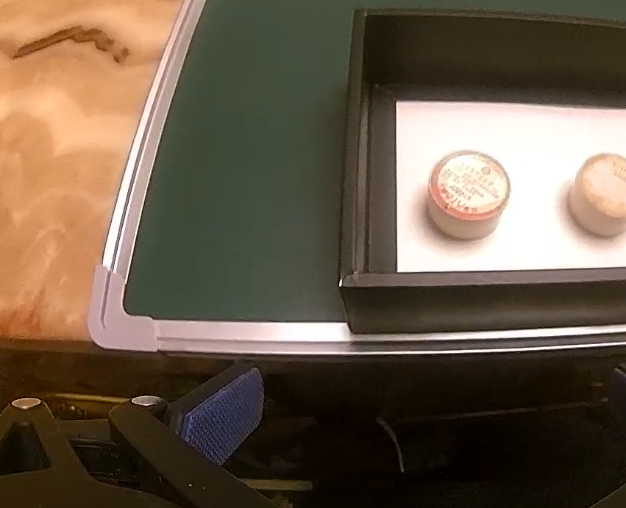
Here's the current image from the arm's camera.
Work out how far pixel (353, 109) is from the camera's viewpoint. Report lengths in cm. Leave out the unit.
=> 24.0
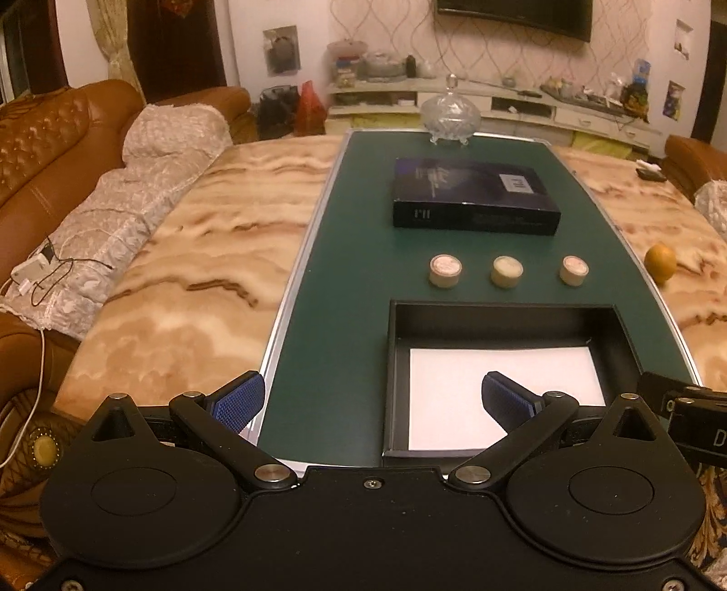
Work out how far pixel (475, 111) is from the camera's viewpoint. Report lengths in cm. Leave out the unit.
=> 70.3
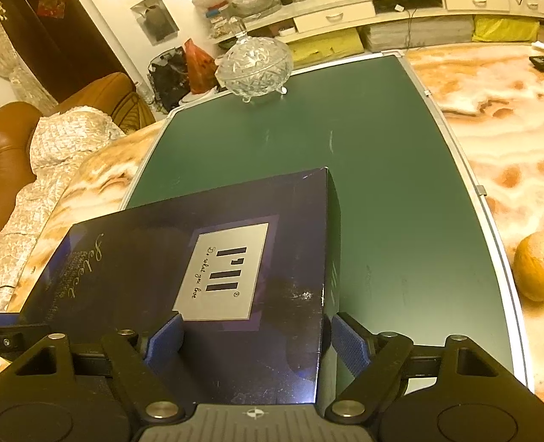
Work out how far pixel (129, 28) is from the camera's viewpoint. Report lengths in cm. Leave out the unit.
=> 177.9
